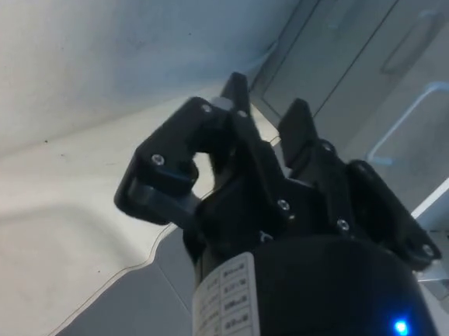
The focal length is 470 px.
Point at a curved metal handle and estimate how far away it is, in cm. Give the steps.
Pixel: (430, 19)
Opposite edges: (403, 37), (423, 51)
Size in the image = sqrt((423 - 403)**2 + (51 - 37)**2) = 24 px
Physical size ~ 2.4 cm
Depth = focal length * physical size / size in the image = 470 * 2.4 / 24 = 47.0 cm
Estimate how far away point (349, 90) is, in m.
0.52
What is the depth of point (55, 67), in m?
0.40
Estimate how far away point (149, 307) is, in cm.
146.2
